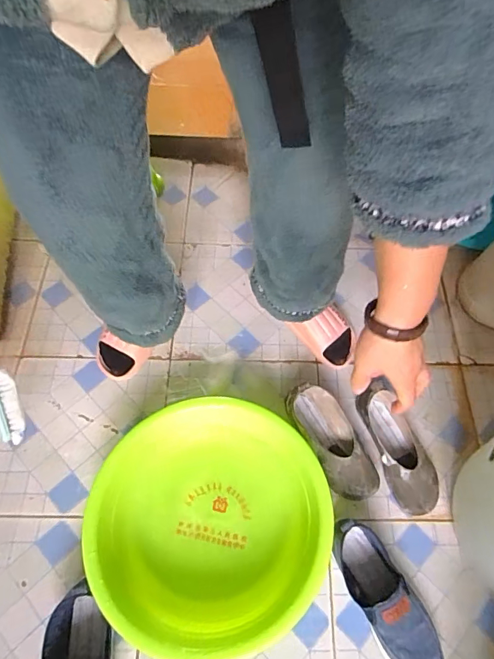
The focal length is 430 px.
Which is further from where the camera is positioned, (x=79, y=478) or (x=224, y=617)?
(x=79, y=478)

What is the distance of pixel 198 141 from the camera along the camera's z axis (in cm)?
113.0

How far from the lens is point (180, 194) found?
108.0 cm

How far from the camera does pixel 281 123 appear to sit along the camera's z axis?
0.426m

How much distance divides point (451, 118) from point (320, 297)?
1.513 feet

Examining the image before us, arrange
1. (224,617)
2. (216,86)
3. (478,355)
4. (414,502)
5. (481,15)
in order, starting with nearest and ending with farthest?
(481,15) → (224,617) → (414,502) → (478,355) → (216,86)

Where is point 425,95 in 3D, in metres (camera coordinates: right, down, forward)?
(0.116, -0.151, 0.276)

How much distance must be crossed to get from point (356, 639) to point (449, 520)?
0.252 m

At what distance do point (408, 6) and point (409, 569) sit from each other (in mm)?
763

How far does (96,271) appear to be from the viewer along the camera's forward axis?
563 mm

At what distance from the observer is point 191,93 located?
117.6 centimetres

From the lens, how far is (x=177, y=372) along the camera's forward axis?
0.857m

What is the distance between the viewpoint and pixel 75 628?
2.073ft

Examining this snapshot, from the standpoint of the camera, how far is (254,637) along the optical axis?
1.823ft

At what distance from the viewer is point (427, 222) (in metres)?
0.329

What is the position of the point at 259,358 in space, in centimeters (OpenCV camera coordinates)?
(2.6, 6.1, 87.4)

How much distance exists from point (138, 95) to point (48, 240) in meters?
0.193

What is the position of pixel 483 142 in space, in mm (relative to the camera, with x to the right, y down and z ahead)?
(160, -127, 286)

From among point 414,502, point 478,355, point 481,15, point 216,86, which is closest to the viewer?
point 481,15

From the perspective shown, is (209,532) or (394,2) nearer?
(394,2)

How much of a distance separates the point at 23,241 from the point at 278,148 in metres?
0.721

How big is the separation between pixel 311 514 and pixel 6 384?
1.518 feet
